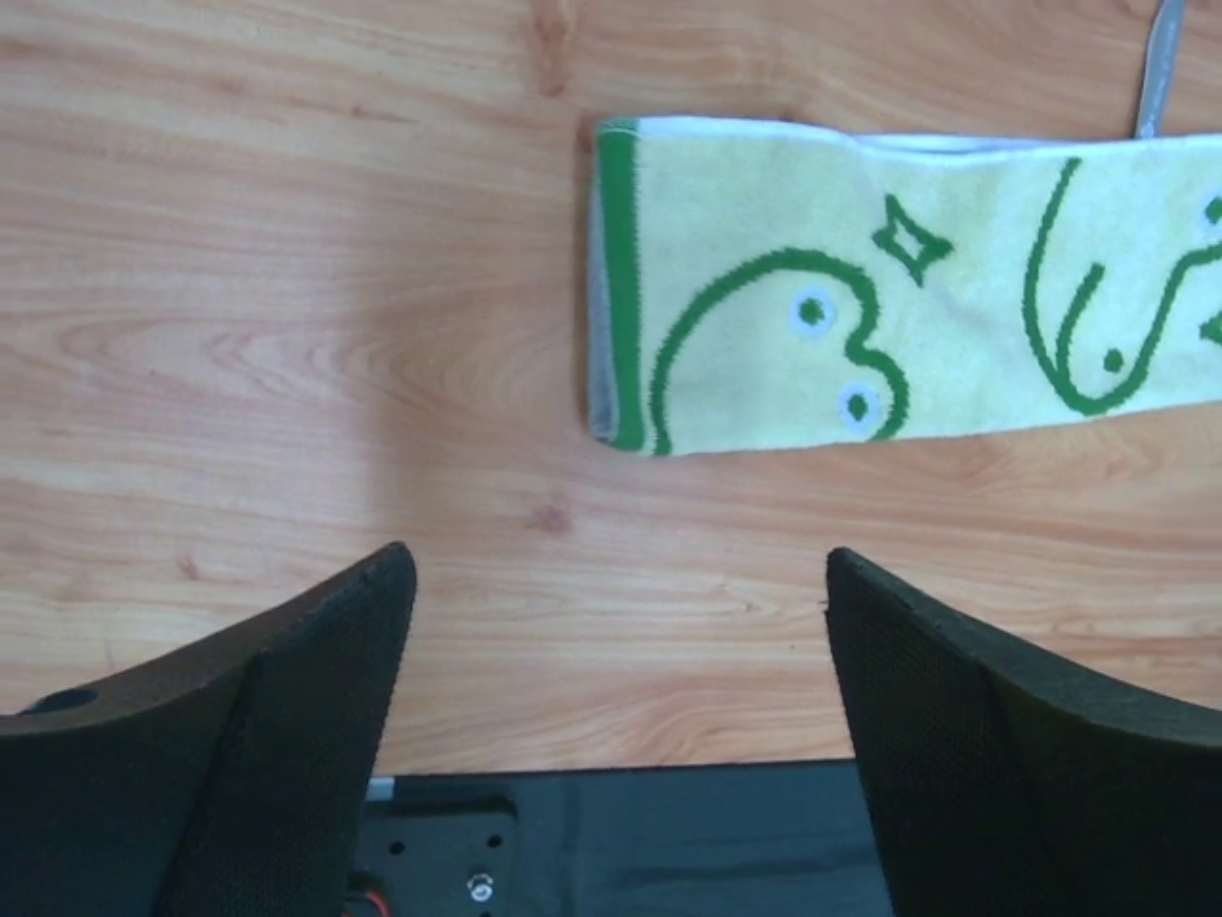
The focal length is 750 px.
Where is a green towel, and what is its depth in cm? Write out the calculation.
Pixel: (804, 285)
Edge pixels: (905, 136), (905, 436)
Apparent size = 436 - 136 = 300 px
Actual size: about 12.1 cm
Depth = focal length * actual size / apparent size = 750 * 12.1 / 300 = 30.2 cm
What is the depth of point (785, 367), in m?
0.295
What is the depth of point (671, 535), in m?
0.311
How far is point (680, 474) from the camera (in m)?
0.305
